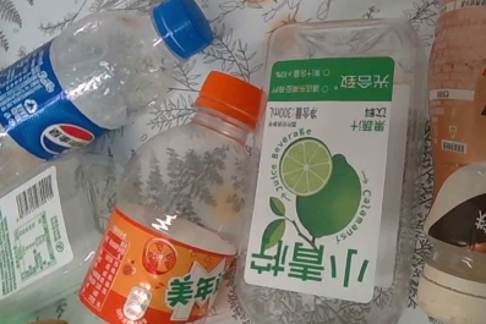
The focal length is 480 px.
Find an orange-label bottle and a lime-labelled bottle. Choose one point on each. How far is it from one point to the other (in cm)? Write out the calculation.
Orange-label bottle: pixel (151, 284), depth ≈ 19.2 cm
Lime-labelled bottle: pixel (328, 248), depth ≈ 18.0 cm
Difference across the image ≈ 7.2 cm
Depth difference = 19.2 − 18.0 = 1.2 cm
Distance = √(difference across the image² + depth difference²) = √(7.2² + 1.2²) = 7.3 cm
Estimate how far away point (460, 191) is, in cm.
16.8
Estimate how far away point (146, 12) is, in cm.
24.3
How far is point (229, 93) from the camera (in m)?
0.209
